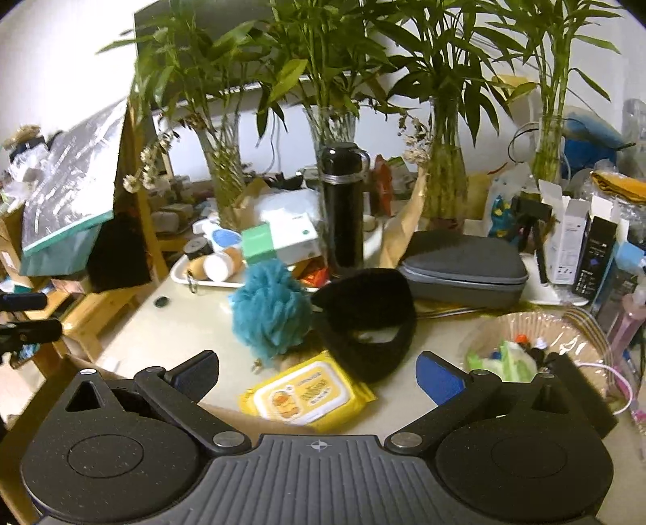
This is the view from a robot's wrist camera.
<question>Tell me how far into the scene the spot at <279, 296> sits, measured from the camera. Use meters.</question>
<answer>Depth: 0.371 meters.</answer>
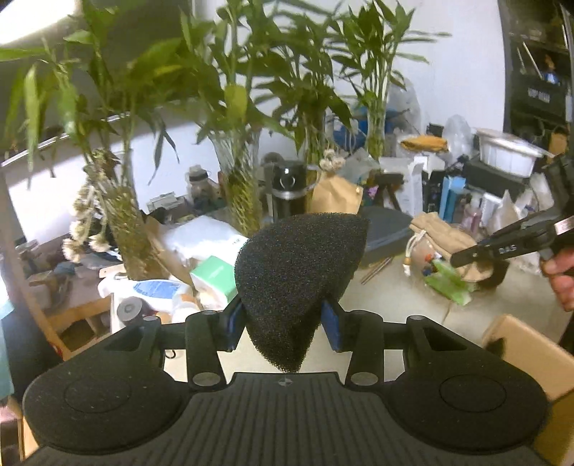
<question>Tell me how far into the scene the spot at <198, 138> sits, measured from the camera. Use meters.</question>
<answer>Depth: 0.589 meters.</answer>
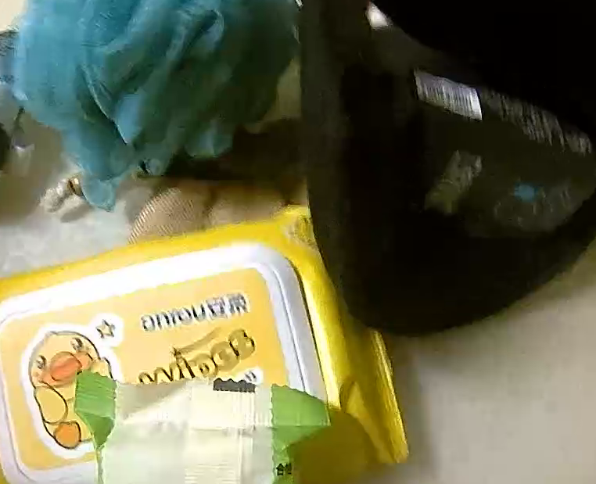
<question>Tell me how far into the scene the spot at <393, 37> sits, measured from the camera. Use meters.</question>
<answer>Depth: 0.179 meters.</answer>
